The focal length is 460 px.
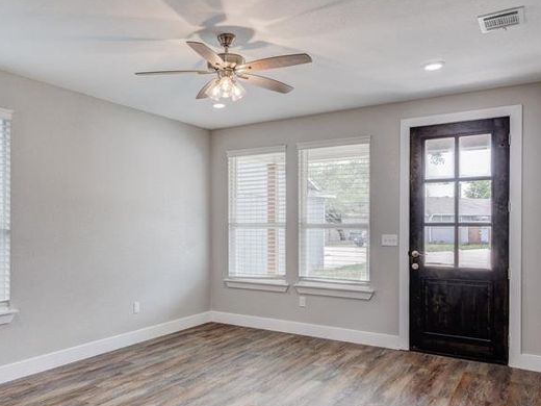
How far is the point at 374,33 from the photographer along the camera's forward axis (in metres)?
3.35

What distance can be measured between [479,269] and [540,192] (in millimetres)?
886

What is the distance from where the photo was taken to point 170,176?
5.66m

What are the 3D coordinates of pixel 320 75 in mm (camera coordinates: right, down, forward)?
(417, -1111, 4181)

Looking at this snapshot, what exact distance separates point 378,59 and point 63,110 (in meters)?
2.90

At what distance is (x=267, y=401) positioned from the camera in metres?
3.49

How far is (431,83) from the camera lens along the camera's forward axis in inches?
181

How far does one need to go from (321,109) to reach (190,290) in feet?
9.19

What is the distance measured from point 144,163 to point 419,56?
3068 millimetres

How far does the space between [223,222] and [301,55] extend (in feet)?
12.0

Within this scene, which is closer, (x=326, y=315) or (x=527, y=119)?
(x=527, y=119)

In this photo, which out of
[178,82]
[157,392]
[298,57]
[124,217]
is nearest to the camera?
[298,57]

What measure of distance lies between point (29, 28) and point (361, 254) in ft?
13.0

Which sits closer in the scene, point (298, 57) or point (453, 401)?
point (298, 57)

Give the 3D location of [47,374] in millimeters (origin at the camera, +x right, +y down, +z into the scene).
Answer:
(-2033, 1556, 3891)

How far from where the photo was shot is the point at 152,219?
5.36m

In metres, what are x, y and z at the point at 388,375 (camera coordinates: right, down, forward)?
(1.03, 1.55, 4.20)

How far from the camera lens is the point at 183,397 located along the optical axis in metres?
3.49

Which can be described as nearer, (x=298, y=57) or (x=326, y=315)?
(x=298, y=57)

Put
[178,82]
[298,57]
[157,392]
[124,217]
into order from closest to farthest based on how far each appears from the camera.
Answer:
1. [298,57]
2. [157,392]
3. [178,82]
4. [124,217]

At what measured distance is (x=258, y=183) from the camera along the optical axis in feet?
20.0

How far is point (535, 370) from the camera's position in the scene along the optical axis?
4484mm

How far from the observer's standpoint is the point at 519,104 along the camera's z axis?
468cm
